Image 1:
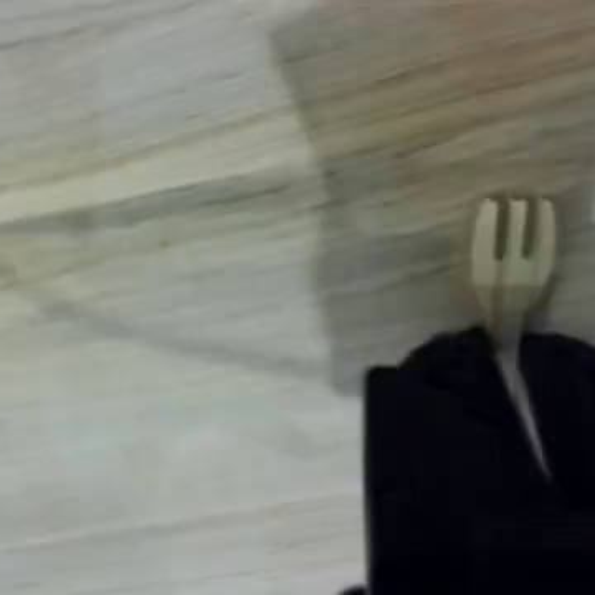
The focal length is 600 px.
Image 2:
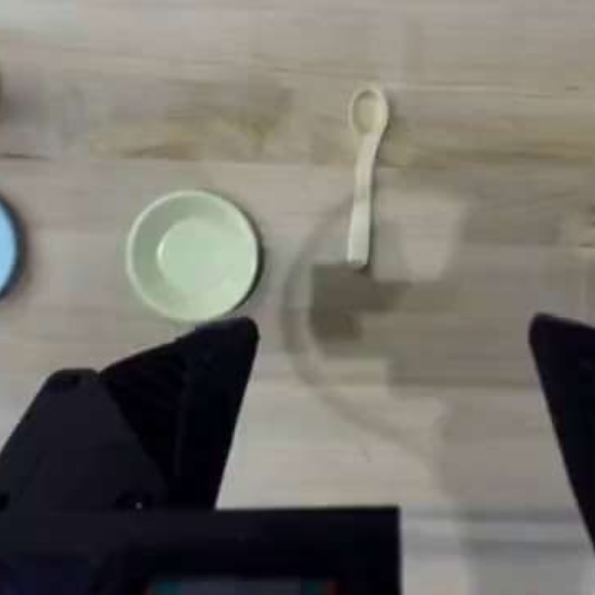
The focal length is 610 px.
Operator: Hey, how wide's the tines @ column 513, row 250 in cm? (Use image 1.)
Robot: Approx. 2.8 cm.
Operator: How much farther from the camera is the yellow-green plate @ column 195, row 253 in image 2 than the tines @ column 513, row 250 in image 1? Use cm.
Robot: 18.6 cm.
